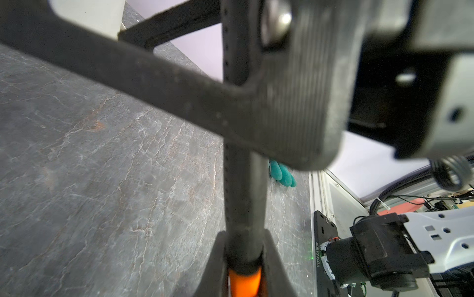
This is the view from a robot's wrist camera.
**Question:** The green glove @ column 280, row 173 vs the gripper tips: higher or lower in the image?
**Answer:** The green glove @ column 280, row 173 is higher in the image.

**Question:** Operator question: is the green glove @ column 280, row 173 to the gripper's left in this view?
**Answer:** no

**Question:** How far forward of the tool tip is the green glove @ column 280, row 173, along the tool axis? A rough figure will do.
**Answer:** Close to 0.23 m.

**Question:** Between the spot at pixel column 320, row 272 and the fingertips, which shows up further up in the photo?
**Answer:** In the photo, the fingertips appear further up.

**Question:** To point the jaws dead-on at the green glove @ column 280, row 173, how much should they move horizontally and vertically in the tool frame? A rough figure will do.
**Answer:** It's 0.09 m to the right and 0.12 m down in the gripper's frame.

